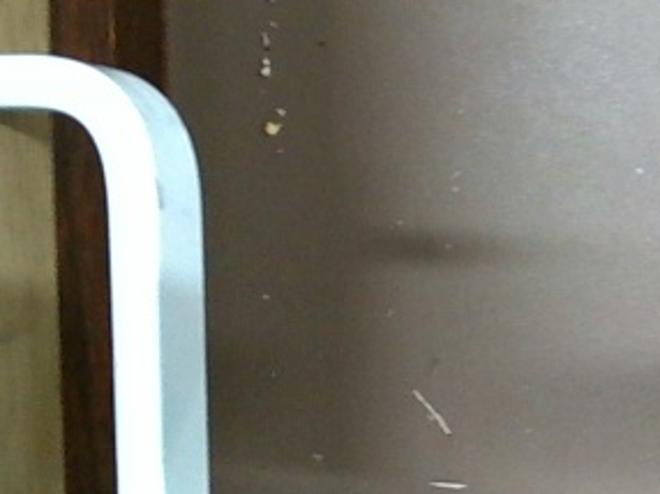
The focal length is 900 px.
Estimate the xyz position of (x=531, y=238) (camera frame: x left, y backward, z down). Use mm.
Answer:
(-59, -257, -2)

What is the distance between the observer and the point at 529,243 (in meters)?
0.26

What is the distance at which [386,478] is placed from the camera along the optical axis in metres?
0.28

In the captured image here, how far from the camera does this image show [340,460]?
0.29m

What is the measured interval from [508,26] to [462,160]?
1.63 inches

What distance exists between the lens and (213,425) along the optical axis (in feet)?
1.01

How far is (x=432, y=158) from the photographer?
10.54 inches

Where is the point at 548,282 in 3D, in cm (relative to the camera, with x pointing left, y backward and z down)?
(-6.4, -25.6, 1.1)

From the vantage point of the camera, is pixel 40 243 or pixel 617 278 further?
pixel 617 278

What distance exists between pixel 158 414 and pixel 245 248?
16.9 cm

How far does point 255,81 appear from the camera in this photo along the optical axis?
29.0 centimetres

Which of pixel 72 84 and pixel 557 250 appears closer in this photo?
pixel 72 84

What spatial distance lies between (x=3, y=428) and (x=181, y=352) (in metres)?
0.04

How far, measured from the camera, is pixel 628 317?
0.809 feet

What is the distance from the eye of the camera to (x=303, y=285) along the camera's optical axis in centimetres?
28.9

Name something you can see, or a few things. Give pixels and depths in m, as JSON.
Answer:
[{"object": "handle bar", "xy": [158, 414], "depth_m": 0.129}]

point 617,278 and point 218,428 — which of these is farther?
point 218,428

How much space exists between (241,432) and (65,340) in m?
0.14
